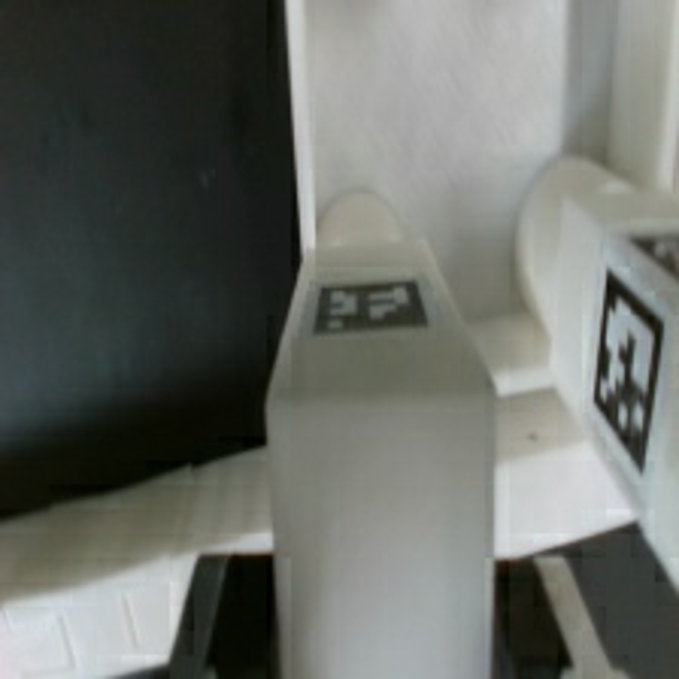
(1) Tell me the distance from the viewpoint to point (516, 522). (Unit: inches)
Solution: 6.0 in.
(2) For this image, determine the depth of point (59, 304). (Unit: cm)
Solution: 15.8 cm.
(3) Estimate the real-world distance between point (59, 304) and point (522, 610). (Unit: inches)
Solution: 5.9 in.
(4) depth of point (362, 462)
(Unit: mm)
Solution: 65 mm.
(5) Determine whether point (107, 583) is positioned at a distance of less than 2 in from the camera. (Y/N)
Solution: N.
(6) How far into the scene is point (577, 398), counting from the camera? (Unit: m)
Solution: 0.131 m.
